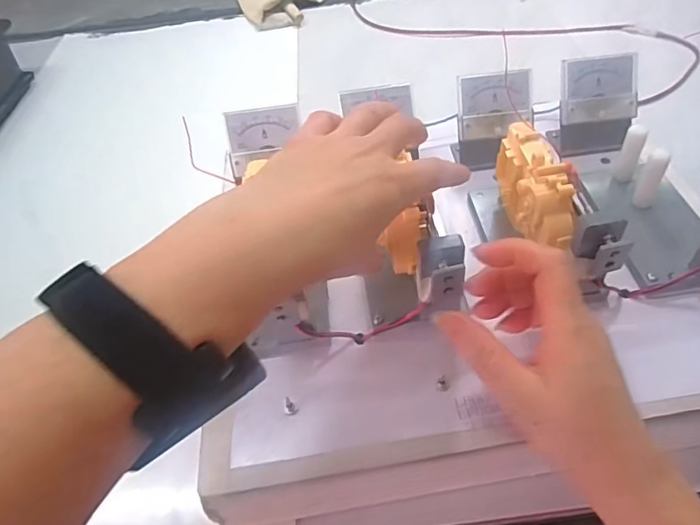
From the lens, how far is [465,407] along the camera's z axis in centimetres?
32.8

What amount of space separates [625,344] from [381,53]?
0.561 metres

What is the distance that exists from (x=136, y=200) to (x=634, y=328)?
556mm

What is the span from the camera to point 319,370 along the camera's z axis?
1.167 feet

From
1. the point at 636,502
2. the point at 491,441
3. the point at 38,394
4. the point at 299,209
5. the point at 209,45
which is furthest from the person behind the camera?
the point at 209,45

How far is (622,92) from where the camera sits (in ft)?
1.411

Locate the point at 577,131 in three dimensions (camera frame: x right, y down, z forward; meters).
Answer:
(0.201, -0.116, 0.441)

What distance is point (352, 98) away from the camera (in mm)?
425

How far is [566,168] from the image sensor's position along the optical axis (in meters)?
0.336

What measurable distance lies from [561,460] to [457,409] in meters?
0.075

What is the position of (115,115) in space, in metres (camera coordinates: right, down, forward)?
(-0.315, -0.200, 0.700)

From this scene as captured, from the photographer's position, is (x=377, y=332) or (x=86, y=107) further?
(x=86, y=107)

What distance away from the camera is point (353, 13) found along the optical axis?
812 mm

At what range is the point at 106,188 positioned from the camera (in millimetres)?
633

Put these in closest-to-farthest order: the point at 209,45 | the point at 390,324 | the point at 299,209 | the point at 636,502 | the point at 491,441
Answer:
the point at 299,209
the point at 636,502
the point at 491,441
the point at 390,324
the point at 209,45

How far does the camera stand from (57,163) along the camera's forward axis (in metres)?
0.631

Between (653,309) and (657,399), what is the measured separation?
6.1 centimetres

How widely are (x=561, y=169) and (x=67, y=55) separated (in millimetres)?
782

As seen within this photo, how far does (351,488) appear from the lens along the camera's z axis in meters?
0.350

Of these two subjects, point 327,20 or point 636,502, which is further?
point 327,20

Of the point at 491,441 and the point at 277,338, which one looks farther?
the point at 277,338

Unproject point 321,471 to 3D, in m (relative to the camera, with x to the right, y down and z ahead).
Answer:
(-0.016, 0.124, 0.326)
